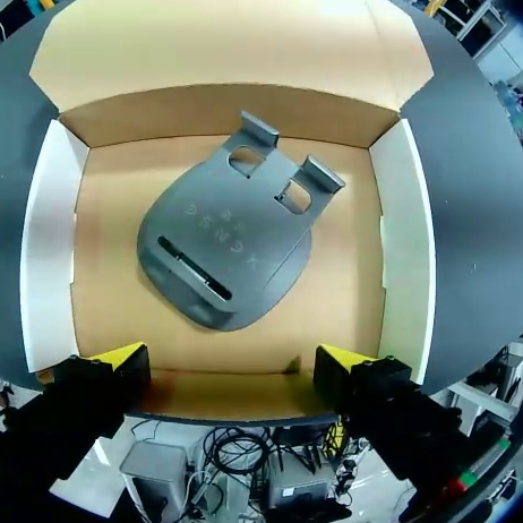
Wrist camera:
The 3D distance between the open cardboard box @ (50,256) and the dark grey metal phone stand @ (225,251) comes to one hundred millimetres.
The width of the dark grey metal phone stand @ (225,251) is seventy-three millimetres.
